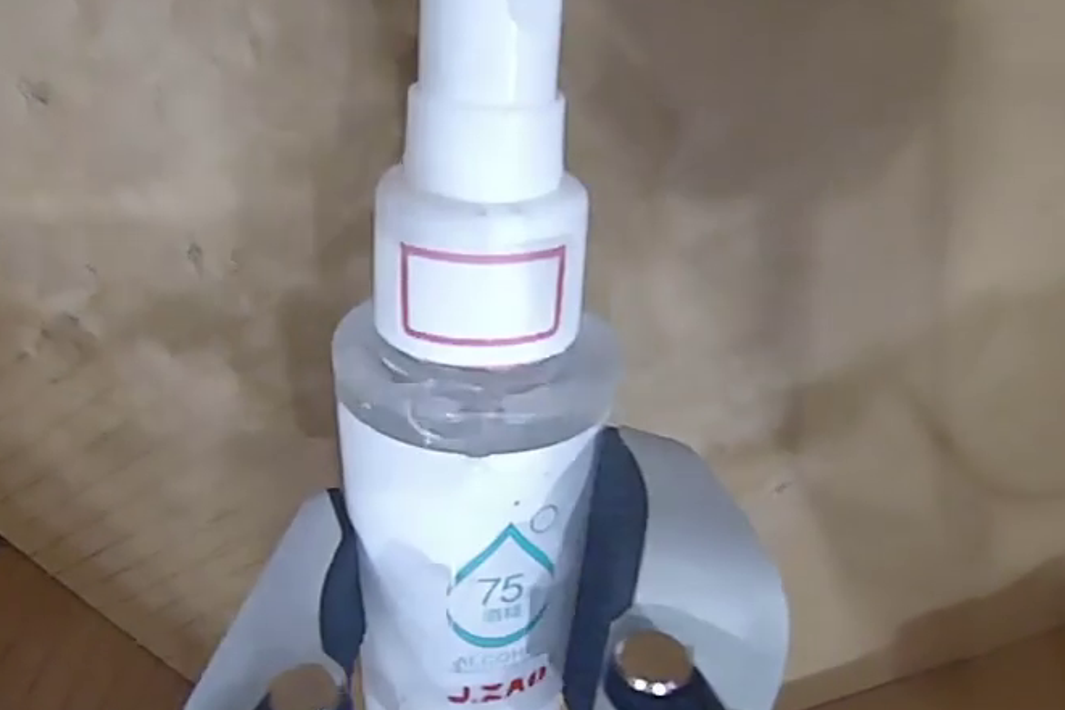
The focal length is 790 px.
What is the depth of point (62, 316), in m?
0.130
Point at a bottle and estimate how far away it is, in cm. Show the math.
Position in the image: (477, 380)
Edge pixels: (334, 369), (617, 369)
Apparent span = 617 − 334 = 283 px
True span ≈ 3.5 cm
Depth = focal length × true span ÷ apparent span = 790 × 3.5 ÷ 283 = 9.8 cm
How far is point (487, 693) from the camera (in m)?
0.114
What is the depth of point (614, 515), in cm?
10.5
